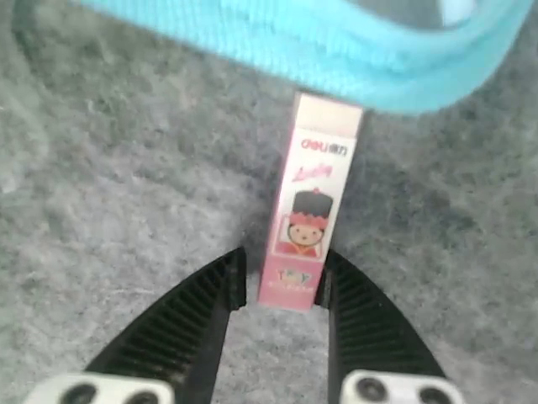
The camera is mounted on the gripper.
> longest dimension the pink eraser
6.0cm.
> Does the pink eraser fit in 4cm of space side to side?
Yep.
